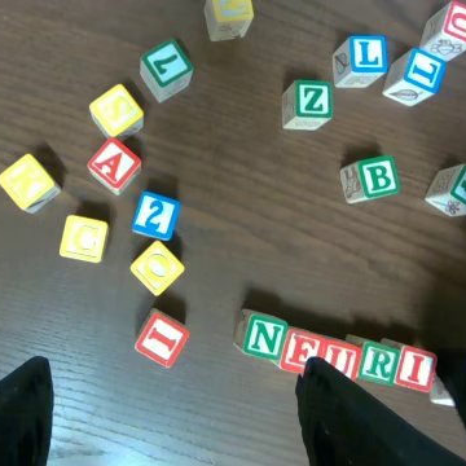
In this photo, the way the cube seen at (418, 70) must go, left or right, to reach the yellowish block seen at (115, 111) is left.
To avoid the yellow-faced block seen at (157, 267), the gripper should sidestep right.
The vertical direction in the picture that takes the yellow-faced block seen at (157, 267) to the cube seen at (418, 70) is up.
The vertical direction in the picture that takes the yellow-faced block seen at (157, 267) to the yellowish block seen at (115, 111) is up.
